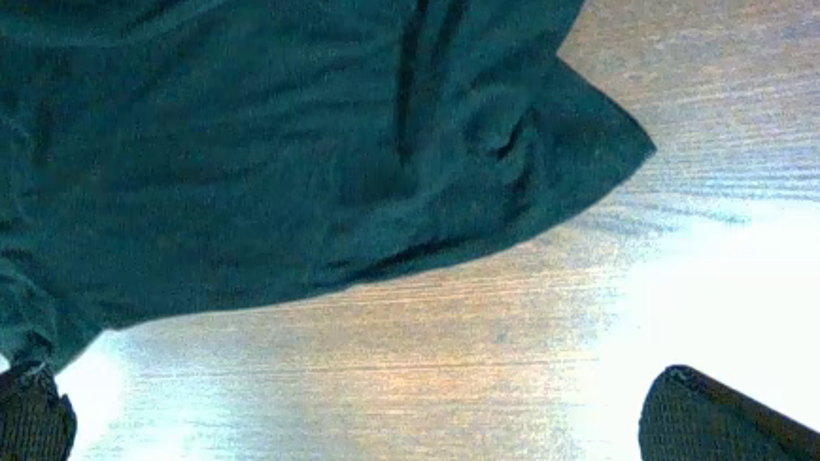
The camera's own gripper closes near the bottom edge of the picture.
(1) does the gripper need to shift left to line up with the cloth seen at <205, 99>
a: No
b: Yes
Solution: b
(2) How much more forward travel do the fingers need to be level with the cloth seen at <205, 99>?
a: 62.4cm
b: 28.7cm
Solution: b
